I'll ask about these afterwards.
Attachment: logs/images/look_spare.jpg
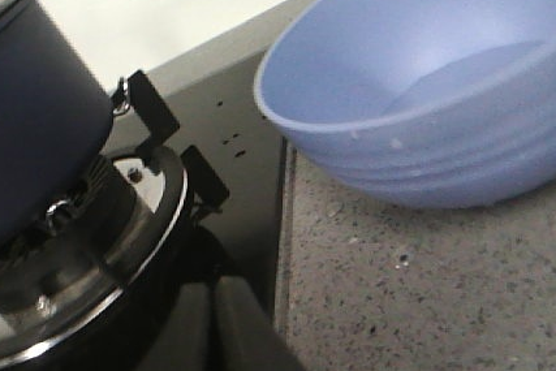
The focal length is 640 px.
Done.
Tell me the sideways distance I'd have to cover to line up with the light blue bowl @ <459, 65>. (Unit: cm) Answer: Just about 11.9 centimetres right.
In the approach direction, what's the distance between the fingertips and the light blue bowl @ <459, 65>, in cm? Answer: 20.4 centimetres in the pointing direction.
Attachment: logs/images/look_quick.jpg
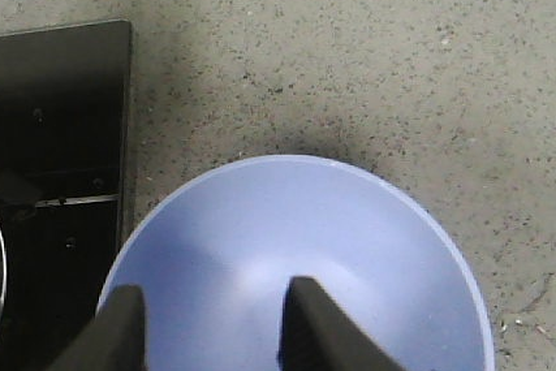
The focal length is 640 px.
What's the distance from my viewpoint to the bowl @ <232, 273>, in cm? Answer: Roughly 31.1 centimetres from the viewpoint.
